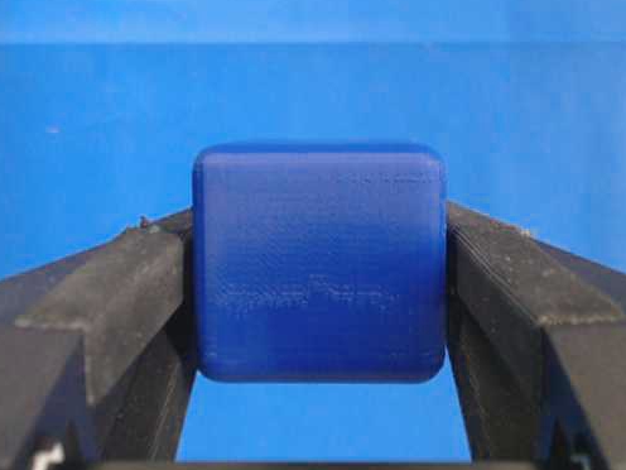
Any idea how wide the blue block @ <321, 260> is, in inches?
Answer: Somewhere near 1.5 inches.
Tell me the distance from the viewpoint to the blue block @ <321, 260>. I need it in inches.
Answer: It's roughly 4.6 inches from the lens.
